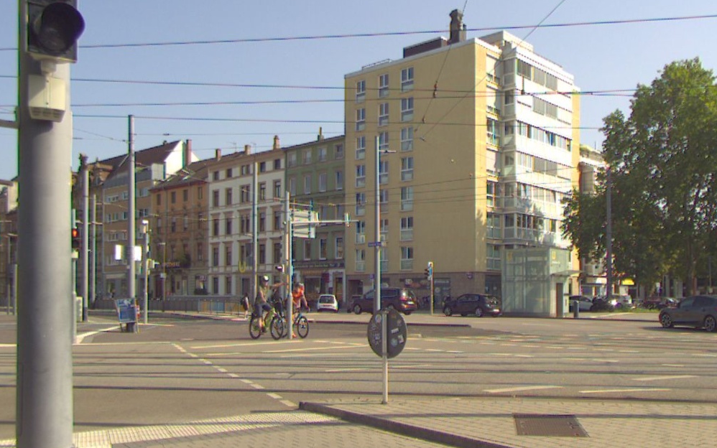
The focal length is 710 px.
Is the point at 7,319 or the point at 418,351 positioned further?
the point at 418,351

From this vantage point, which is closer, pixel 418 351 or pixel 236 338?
pixel 418 351

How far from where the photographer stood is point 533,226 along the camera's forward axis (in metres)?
67.0

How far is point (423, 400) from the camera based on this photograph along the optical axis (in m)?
8.20

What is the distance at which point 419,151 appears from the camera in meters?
65.7

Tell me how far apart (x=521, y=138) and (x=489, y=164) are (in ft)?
14.6

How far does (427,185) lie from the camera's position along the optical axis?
64.9 m

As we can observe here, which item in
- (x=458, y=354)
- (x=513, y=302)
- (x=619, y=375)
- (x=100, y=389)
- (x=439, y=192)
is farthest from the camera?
(x=439, y=192)

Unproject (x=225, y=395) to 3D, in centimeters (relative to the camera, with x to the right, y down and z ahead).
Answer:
(-182, 226, 953)

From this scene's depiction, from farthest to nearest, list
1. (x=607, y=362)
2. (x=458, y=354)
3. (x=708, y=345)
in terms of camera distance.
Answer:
(x=708, y=345) → (x=458, y=354) → (x=607, y=362)

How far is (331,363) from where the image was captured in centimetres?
1325

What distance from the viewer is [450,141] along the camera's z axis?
2499 inches

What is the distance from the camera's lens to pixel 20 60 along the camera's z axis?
4088 millimetres

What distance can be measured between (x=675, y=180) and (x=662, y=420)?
53351 mm

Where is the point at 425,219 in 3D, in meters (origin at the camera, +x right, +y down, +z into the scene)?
(6.16, -0.36, 64.76)

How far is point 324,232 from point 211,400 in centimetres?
6453

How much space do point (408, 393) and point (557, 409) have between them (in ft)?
8.22

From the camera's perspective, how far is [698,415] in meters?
7.18

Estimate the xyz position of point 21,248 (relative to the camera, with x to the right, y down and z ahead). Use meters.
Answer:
(-1.93, 0.14, 4.04)

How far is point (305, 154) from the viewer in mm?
76691

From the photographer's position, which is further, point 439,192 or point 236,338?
point 439,192

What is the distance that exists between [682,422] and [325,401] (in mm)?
3900

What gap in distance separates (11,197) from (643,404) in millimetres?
6868
